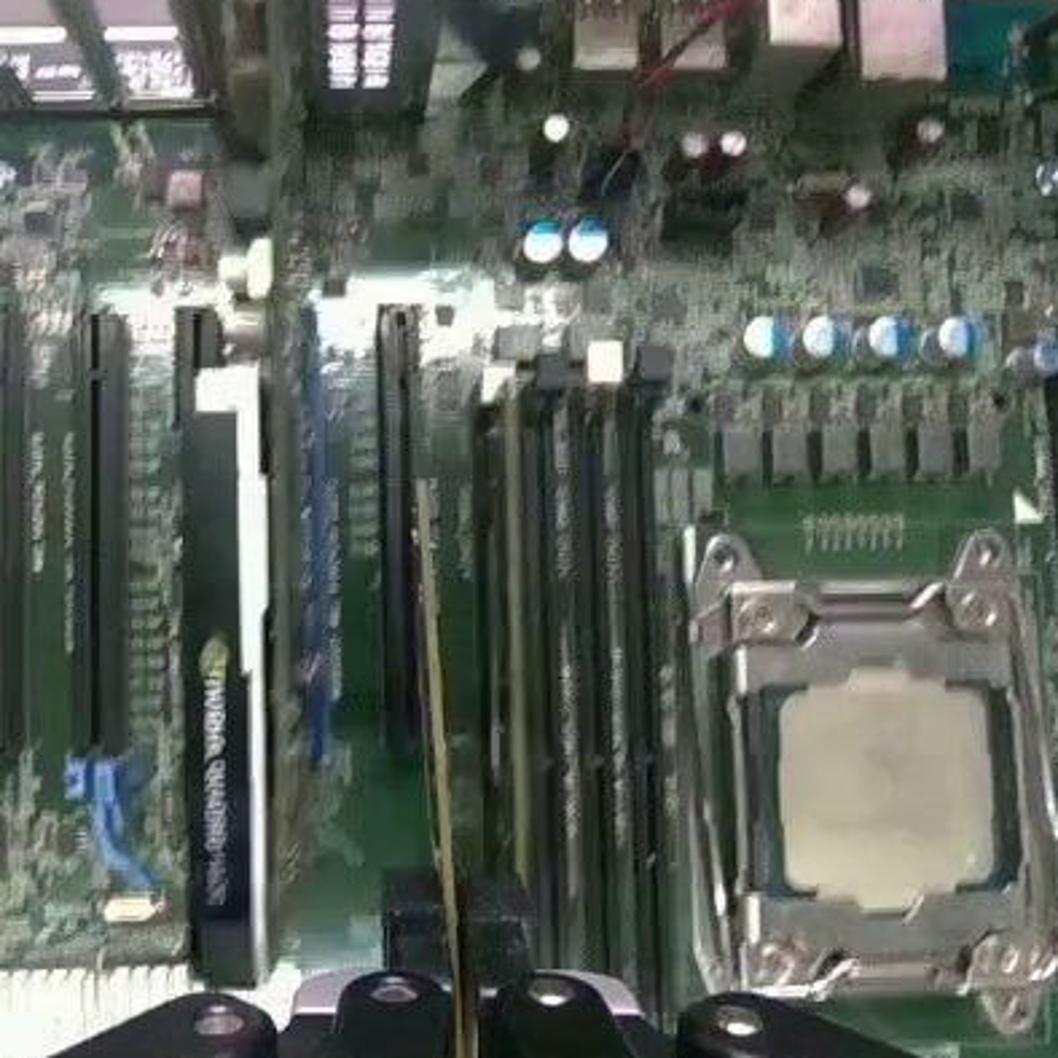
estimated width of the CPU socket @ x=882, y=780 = 8 cm
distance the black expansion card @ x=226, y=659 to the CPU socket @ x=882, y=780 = 14 cm
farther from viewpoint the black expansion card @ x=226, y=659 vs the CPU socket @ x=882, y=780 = the CPU socket
